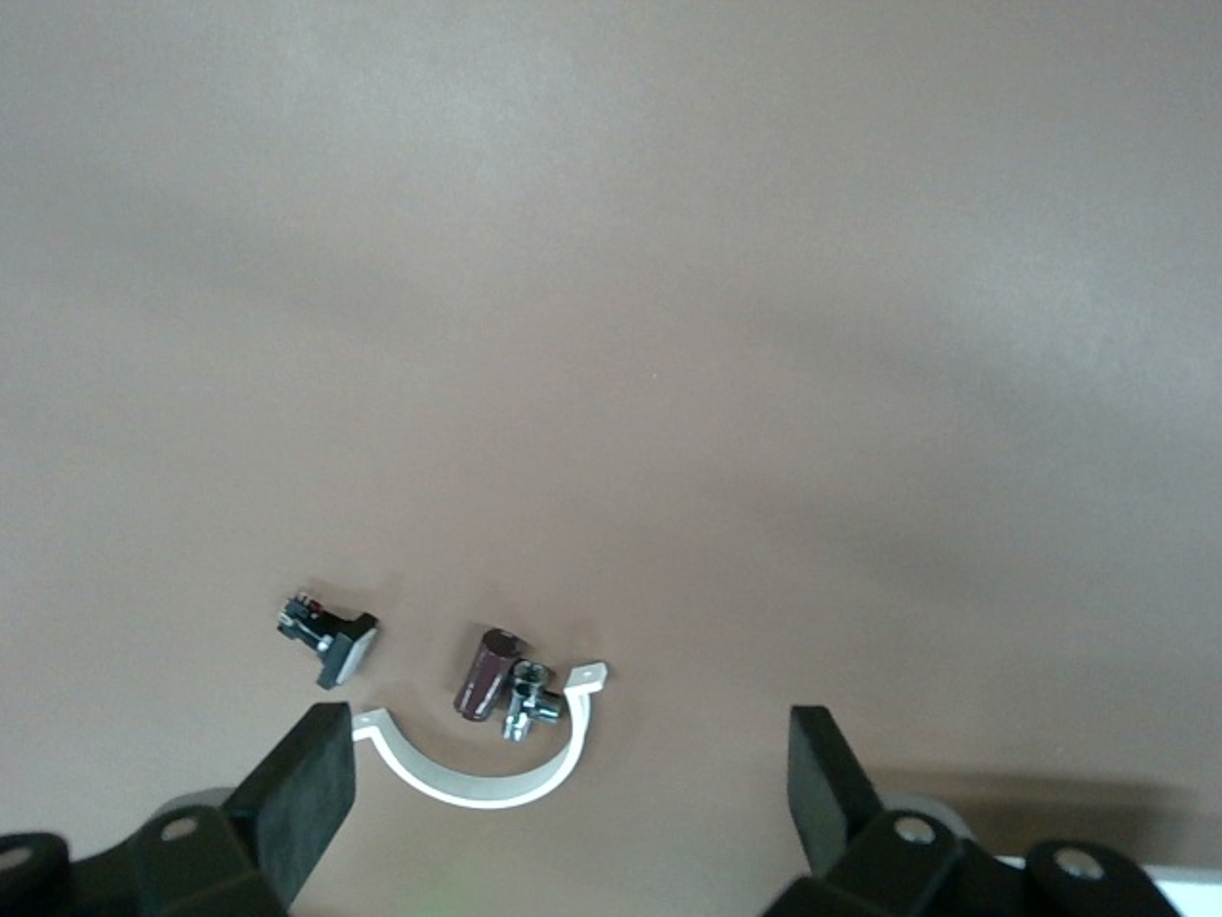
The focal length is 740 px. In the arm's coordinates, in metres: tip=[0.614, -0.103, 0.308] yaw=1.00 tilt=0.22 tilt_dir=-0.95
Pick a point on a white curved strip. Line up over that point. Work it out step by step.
White curved strip: pixel (468, 791)
Where the gripper would land: (641, 420)
Offset right in the picture ≈ -0.134 m
Offset up in the picture ≈ -0.289 m
Picture right, in the arm's axes = (cos(yaw), sin(yaw)) = (cos(1.00), sin(1.00)) = (0.540, 0.841)
Picture up, in the arm's axes = (-sin(yaw), cos(yaw)) = (-0.841, 0.540)
Move = offset right × picture right + offset up × picture up = -0.134 × (0.540, 0.841) + (-0.289) × (-0.841, 0.540) = (0.171, -0.269) m
Target = tip + move = (0.614, -0.103) + (0.171, -0.269) = (0.785, -0.372) m
Length of the move = √(0.171² + (-0.269)²) = 0.319 m
Lined up already (within 0.02 m)? 0.319 ≥ 0.02, so no
